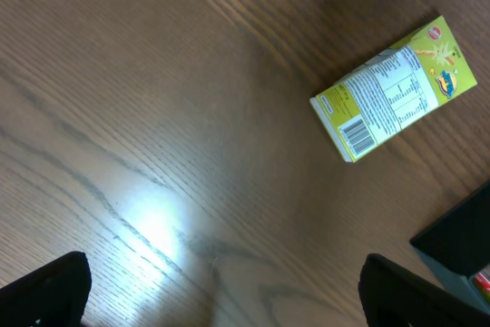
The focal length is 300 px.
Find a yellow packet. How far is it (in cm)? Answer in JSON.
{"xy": [416, 75], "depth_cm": 28.7}
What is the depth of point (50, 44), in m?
0.314
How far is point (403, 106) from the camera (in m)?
0.291
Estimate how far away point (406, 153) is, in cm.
33.0
